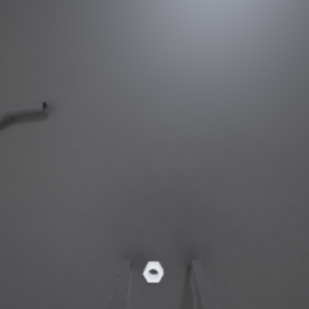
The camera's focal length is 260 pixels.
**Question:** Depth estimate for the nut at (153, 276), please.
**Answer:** 15.2cm

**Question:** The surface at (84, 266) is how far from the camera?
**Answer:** 15.6cm

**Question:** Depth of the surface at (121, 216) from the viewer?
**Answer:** 15.4cm

